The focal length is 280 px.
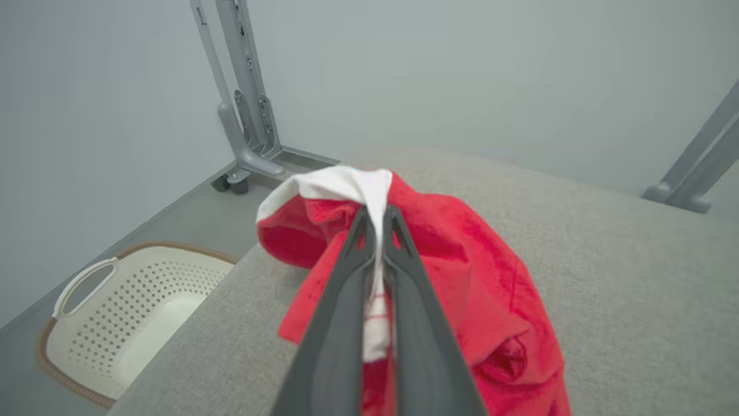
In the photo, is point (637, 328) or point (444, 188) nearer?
point (637, 328)

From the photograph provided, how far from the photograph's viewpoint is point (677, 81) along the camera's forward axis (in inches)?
17.44

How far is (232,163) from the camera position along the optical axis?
846 mm

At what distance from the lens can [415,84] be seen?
635 mm

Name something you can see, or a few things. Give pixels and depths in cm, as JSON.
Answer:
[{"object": "white perforated basket", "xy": [167, 283], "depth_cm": 56.4}, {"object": "metal stand", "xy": [245, 103], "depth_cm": 85.2}, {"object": "floor", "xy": [190, 214], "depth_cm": 82.3}]

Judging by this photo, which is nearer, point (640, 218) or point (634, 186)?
point (640, 218)

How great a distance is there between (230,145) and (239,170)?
7.9 centimetres

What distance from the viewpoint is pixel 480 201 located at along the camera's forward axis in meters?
0.292

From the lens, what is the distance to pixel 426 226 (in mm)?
120

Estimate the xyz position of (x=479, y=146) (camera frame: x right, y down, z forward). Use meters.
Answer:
(0.260, -0.121, 0.661)

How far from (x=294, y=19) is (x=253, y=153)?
0.389 metres

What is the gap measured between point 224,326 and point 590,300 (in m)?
0.273

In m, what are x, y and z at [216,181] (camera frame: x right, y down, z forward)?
(-0.458, -0.052, 0.855)

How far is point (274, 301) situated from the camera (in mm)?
220

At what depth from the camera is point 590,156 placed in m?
0.573

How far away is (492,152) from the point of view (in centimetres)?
65.8

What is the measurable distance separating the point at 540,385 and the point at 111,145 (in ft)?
2.461

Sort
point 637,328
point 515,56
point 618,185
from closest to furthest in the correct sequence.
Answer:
1. point 637,328
2. point 515,56
3. point 618,185
